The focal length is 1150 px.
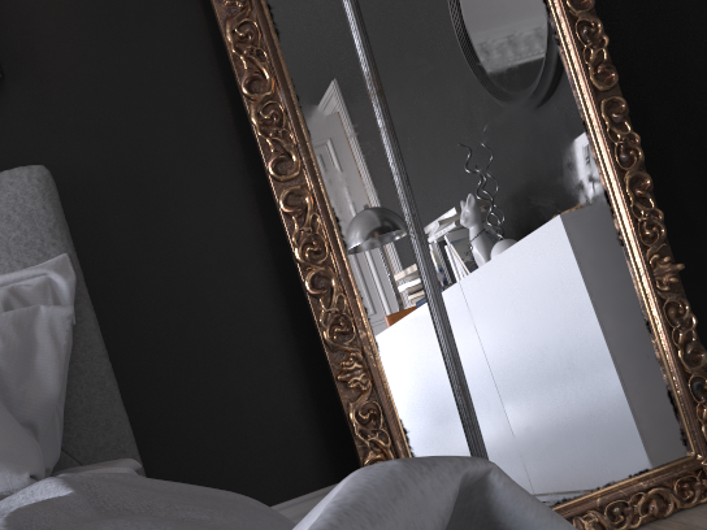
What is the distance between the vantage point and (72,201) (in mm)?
2815

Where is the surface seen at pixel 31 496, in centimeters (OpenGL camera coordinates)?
(-45, -32, -156)

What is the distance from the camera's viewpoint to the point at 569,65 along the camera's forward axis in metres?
3.09

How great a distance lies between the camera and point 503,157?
3.02 metres

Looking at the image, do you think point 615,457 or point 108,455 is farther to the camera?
point 615,457

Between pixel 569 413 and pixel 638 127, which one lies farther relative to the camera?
pixel 638 127

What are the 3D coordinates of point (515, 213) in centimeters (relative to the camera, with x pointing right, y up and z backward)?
(41, 13, -300)

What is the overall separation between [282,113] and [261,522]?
4.54ft

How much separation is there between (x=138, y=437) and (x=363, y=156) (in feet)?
2.94

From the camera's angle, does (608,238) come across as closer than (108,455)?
No

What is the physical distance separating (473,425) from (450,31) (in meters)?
1.14

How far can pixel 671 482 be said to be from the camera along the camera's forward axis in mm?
3003

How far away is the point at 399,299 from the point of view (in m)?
2.89

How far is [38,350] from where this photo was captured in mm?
2293

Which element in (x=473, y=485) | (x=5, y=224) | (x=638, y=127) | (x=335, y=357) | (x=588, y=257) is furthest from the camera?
(x=638, y=127)

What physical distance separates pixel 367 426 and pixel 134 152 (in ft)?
2.91

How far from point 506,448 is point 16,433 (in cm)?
130

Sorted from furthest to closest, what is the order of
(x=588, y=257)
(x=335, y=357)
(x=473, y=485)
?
(x=588, y=257), (x=335, y=357), (x=473, y=485)

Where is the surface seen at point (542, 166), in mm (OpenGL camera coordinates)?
(487, 250, -3045)

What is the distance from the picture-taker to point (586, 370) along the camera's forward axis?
2992 mm

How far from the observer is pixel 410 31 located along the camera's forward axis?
300 cm

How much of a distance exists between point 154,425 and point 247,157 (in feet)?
2.35

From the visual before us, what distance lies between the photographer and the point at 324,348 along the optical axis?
9.24ft
